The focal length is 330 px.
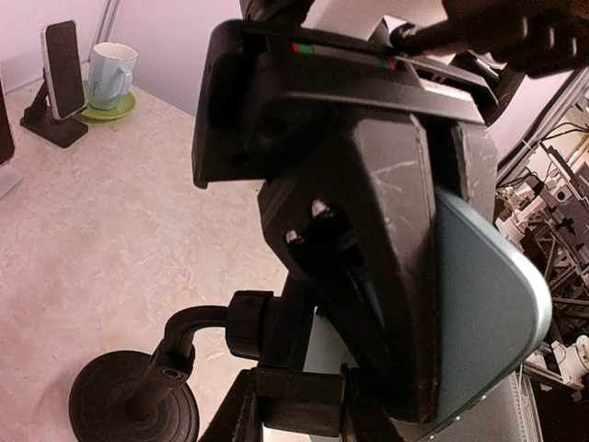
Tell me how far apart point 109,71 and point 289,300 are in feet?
1.78

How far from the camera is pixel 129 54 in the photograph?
47.9 cm

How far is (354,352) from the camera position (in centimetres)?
9.0

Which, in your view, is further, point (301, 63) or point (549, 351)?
point (549, 351)

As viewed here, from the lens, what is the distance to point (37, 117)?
0.40 meters

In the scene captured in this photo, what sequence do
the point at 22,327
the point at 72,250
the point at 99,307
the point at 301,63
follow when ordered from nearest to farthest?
1. the point at 301,63
2. the point at 22,327
3. the point at 99,307
4. the point at 72,250

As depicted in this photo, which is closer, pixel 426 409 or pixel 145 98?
pixel 426 409

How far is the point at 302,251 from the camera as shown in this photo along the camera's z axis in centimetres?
10.1

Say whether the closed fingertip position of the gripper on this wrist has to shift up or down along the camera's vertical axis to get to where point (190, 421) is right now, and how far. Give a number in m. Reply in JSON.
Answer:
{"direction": "down", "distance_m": 0.125}

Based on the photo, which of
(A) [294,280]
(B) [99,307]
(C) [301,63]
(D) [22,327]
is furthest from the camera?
(B) [99,307]

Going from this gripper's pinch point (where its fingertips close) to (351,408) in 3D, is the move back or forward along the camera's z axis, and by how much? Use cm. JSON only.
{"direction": "back", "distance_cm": 2.6}

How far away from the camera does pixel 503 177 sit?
0.68 m

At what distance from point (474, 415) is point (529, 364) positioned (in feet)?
1.04

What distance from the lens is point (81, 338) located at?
10.31 inches

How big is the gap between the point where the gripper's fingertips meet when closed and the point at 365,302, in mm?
33

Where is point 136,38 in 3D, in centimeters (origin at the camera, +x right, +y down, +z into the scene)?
(-38.5, -44.4, 63.6)

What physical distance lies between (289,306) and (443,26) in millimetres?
88

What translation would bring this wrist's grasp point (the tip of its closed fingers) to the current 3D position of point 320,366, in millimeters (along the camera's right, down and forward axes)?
(7, -3, 6)

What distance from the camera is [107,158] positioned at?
17.46 inches

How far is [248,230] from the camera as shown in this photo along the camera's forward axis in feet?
1.64

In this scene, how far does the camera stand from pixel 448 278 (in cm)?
6.7

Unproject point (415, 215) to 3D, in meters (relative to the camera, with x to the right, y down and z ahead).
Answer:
(0.025, -0.001, 0.066)

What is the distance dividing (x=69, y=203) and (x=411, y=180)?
434mm

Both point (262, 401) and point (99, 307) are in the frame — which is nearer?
point (262, 401)

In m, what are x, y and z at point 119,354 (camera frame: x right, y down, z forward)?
(-0.155, 0.116, 0.240)

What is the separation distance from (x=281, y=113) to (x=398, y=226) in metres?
0.03

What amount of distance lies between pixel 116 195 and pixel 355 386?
0.43m
